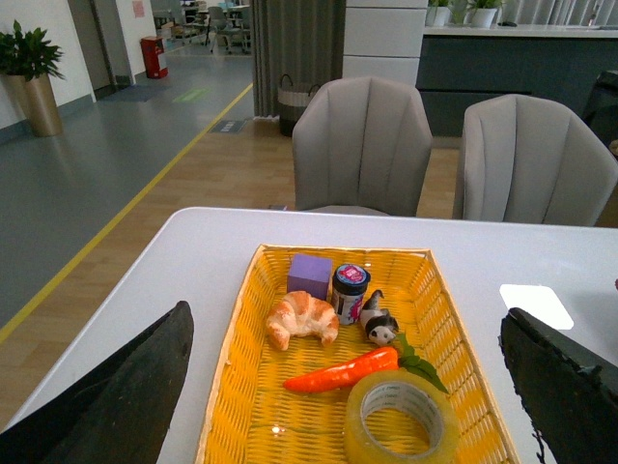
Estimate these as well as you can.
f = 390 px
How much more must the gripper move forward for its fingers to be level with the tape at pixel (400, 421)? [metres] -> Looks like 0.191 metres.
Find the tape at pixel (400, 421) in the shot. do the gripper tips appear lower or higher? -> In the shot, the gripper tips appear higher than the tape at pixel (400, 421).
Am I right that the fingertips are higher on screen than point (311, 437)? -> Yes.
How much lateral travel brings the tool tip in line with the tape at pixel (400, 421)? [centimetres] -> About 9.4 centimetres to the right.
